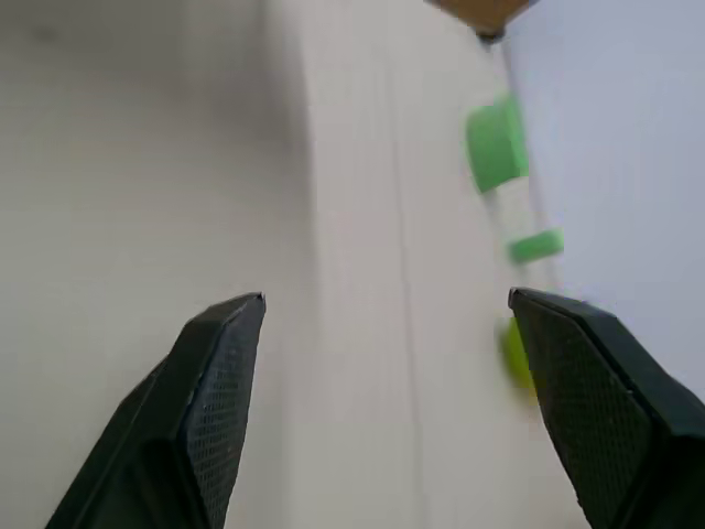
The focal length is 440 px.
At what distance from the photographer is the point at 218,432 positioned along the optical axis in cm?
6.9

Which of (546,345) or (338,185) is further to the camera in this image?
(338,185)

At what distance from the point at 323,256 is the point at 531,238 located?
1.020 feet

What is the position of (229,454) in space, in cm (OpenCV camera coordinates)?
(-2.0, 3.3, 7.4)

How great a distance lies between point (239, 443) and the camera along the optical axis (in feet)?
0.263

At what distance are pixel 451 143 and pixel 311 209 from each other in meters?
0.244

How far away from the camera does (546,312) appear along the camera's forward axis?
8.4 cm

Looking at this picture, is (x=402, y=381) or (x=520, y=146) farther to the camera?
(x=520, y=146)

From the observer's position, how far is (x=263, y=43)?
0.755ft

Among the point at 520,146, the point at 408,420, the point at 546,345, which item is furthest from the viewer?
the point at 520,146

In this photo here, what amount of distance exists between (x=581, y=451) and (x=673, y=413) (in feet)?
0.063

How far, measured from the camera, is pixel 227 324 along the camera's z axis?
0.252 feet

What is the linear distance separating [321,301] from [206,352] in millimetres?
140

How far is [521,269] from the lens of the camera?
0.485 meters

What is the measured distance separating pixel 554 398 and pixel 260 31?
0.745 ft

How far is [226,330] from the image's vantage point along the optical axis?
7.5 centimetres

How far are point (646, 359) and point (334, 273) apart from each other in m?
0.168

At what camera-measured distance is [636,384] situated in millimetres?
61

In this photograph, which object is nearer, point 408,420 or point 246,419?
point 246,419

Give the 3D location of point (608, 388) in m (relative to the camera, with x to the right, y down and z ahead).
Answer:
(0.039, 0.019, 0.065)

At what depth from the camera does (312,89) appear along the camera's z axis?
25.7cm

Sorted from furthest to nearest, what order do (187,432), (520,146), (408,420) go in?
(520,146), (408,420), (187,432)

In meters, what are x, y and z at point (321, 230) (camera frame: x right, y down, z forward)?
(-0.013, -0.017, 0.226)
